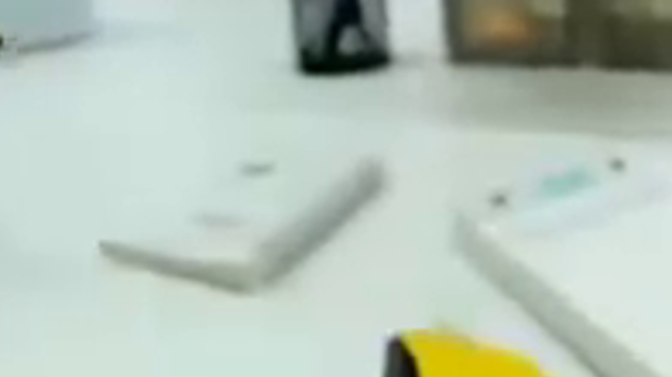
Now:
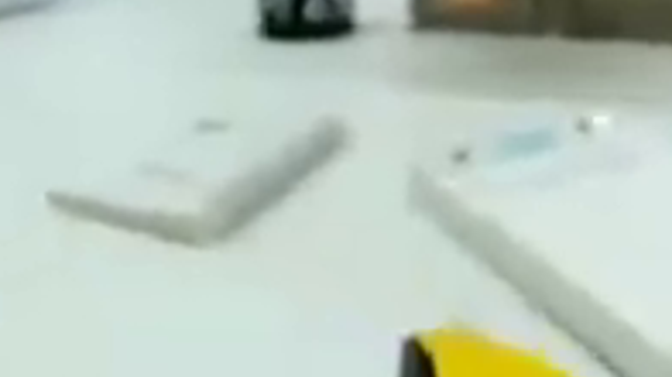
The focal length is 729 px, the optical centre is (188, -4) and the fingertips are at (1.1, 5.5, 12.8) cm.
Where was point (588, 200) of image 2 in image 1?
[624, 239]
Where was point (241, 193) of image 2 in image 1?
[286, 239]
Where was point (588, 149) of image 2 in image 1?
[623, 186]
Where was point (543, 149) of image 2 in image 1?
[580, 188]
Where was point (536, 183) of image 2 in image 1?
[574, 223]
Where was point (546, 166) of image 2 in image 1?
[584, 205]
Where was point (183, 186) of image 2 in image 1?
[229, 233]
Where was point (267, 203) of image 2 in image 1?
[311, 249]
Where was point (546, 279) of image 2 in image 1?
[586, 329]
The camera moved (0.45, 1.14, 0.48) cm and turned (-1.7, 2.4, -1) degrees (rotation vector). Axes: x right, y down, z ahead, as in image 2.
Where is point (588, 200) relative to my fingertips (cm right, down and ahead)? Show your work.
Match in image 1: (624, 239)
Lens distortion: too large to triangulate
Estimated depth ≈ 19.7 cm
Right of the camera ≈ 12.5 cm
Down from the camera ≈ 6.4 cm
From the fingertips = (right, down, depth) − fingertips = (12.5, 6.4, 19.7) − (1.1, 5.5, 12.8) = (11.4, 0.9, 6.9) cm
Between the fingers? no
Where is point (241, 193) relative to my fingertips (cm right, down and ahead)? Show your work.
Match in image 1: (286, 239)
Lens distortion: too large to triangulate
Estimated depth ≈ 26.1 cm
Right of the camera ≈ 2.0 cm
Down from the camera ≈ 7.3 cm
From the fingertips = (right, down, depth) − fingertips = (2.0, 7.3, 26.1) − (1.1, 5.5, 12.8) = (0.9, 1.8, 13.3) cm
Between the fingers? no
